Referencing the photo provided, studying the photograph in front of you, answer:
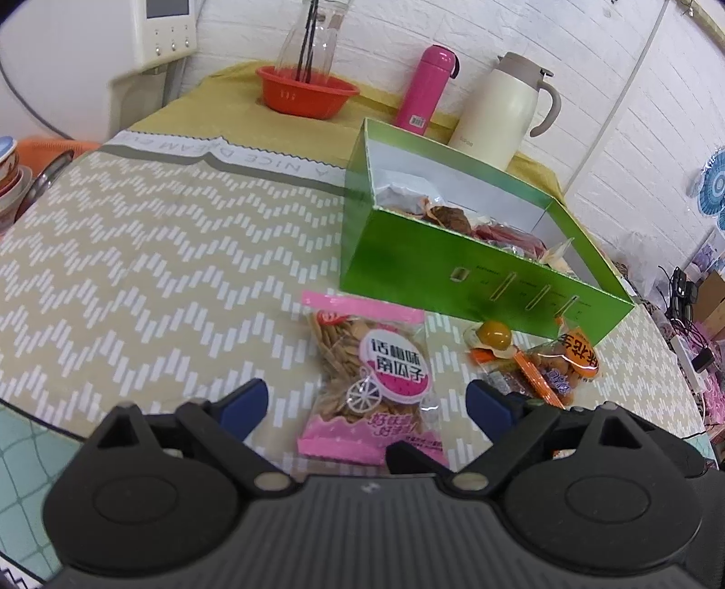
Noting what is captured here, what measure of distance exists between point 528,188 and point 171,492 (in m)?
0.462

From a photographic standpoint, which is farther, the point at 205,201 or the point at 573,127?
the point at 573,127

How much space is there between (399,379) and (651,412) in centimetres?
34.2

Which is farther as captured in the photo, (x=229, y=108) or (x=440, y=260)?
(x=229, y=108)

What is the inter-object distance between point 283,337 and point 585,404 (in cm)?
25.0

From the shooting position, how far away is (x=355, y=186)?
10.62 inches

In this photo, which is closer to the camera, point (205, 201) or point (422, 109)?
point (205, 201)

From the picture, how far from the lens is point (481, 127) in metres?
0.562

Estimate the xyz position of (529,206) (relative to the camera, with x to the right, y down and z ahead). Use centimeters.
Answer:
(21.2, -12.9, 41.3)

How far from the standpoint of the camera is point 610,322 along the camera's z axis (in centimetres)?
27.4

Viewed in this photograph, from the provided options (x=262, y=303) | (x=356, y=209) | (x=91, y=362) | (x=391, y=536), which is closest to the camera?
(x=391, y=536)

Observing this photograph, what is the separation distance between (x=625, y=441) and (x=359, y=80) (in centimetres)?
70.9

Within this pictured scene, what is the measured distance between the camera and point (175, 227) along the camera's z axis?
21.7 cm

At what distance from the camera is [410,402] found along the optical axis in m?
0.154

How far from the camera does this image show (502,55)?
20.92 inches

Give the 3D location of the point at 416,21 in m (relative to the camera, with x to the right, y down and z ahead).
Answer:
(0.084, -0.546, 0.488)

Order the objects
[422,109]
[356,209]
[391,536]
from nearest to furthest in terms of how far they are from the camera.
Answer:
1. [391,536]
2. [356,209]
3. [422,109]

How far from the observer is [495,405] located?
0.114 meters

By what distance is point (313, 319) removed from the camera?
17.2 cm

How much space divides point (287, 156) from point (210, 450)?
1.175 feet

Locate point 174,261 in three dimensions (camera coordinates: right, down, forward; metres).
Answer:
(-0.133, -0.027, 0.197)

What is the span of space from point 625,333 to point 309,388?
43.2 centimetres

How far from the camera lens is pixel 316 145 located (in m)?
0.404
